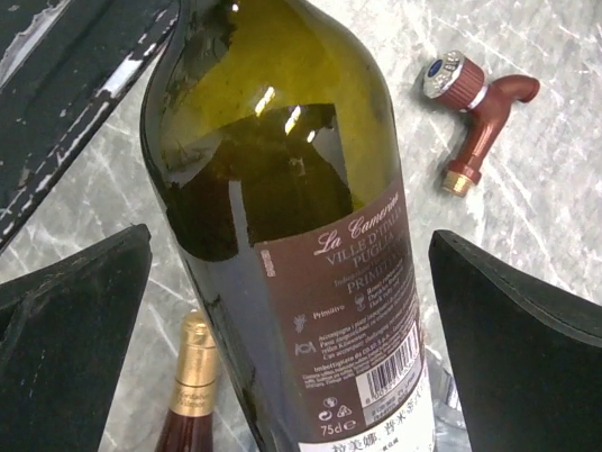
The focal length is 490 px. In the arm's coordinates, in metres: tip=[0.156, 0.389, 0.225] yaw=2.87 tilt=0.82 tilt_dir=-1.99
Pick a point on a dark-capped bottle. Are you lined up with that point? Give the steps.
Dark-capped bottle: pixel (271, 151)
Spot straight below the gripper: (286, 241)
Offset right in the picture ≈ -0.008 m
Offset up in the picture ≈ 0.027 m
Picture right, in the arm's axes = (cos(yaw), sin(yaw)) = (cos(2.87), sin(2.87)) = (-0.963, 0.268)
Picture up, in the arm's axes = (-sin(yaw), cos(yaw)) = (-0.268, -0.963)
Move = offset right × picture right + offset up × picture up = -0.008 × (-0.963, 0.268) + 0.027 × (-0.268, -0.963) = (0.000, -0.028) m
New position = tip + move = (0.156, 0.389) + (0.000, -0.028) = (0.156, 0.361) m
Distance to move = √(0.000² + (-0.028)²) = 0.028 m
Lined up (within 0.02 m)? 0.028 ≥ 0.02, so no
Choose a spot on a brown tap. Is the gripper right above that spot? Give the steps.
Brown tap: pixel (453, 80)
Spot straight below the gripper: (286, 241)
Offset right in the picture ≈ 0.136 m
Offset up in the picture ≈ 0.076 m
Picture right, in the arm's axes = (cos(yaw), sin(yaw)) = (cos(2.87), sin(2.87)) = (-0.963, 0.268)
Picture up, in the arm's axes = (-sin(yaw), cos(yaw)) = (-0.268, -0.963)
Move = offset right × picture right + offset up × picture up = 0.136 × (-0.963, 0.268) + 0.076 × (-0.268, -0.963) = (-0.151, -0.037) m
New position = tip + move = (0.156, 0.389) + (-0.151, -0.037) = (0.005, 0.352) m
Distance to move = √((-0.151)² + (-0.037)²) = 0.155 m
Lined up (within 0.02 m)? 0.155 ≥ 0.02, so no
